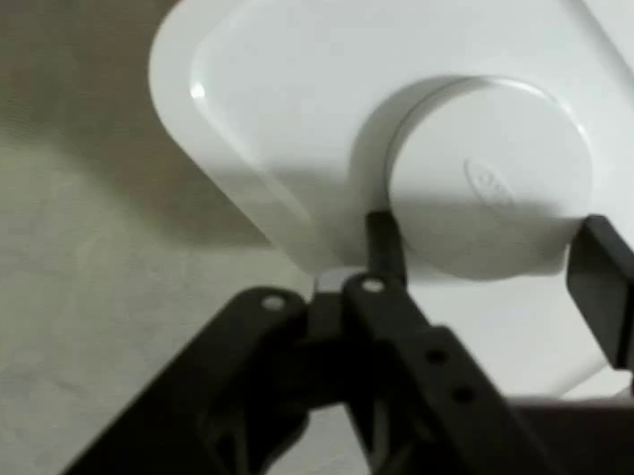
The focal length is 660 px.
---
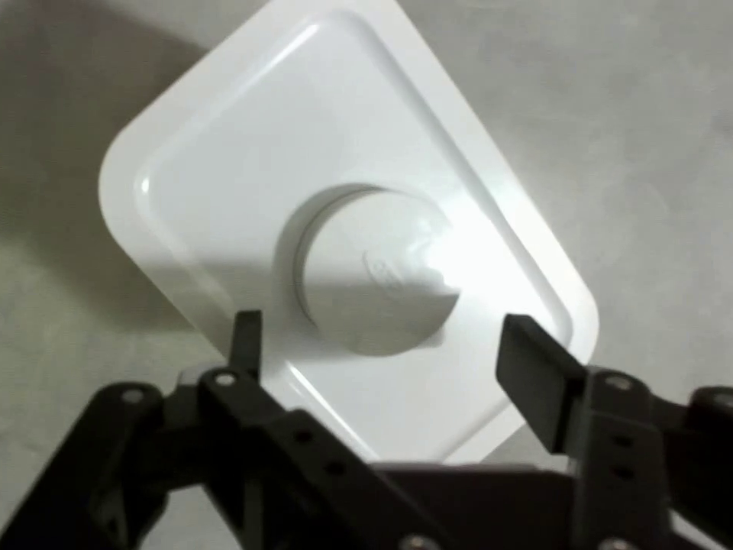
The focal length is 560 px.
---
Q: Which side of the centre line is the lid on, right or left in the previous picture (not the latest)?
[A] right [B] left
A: [A] right
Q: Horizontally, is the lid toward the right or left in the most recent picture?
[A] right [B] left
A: [B] left
